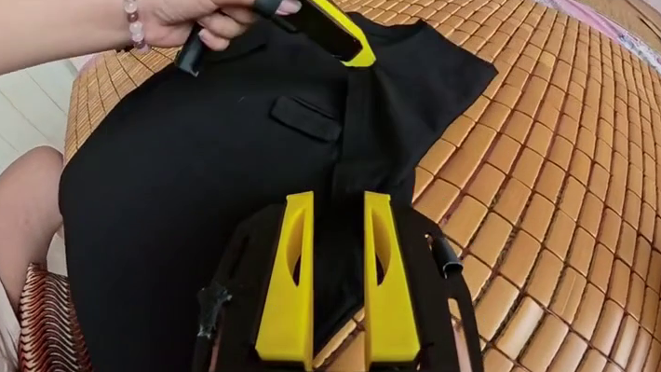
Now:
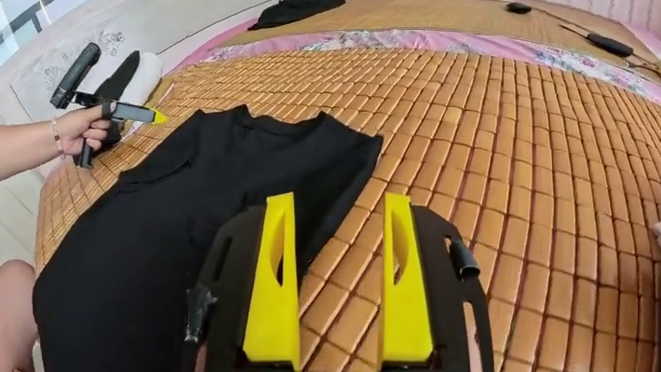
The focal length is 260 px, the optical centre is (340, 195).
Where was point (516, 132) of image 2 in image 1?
[601, 95]
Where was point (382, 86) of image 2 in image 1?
[477, 12]
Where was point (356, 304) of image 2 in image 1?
[467, 204]
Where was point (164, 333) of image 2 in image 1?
[236, 213]
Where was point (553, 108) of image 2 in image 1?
[631, 87]
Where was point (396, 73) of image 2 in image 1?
[489, 5]
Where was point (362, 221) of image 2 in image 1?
[469, 128]
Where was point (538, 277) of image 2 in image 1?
[613, 222]
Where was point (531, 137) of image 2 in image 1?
[613, 104]
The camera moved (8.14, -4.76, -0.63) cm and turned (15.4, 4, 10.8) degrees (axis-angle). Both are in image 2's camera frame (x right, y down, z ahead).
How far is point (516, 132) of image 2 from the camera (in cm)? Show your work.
In image 1: (601, 95)
Lens distortion: too large to triangulate
Depth by eye ≈ 30.5 cm
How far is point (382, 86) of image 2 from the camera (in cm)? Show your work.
In image 1: (477, 12)
Lens distortion: too large to triangulate
Depth by eye ≈ 45.3 cm
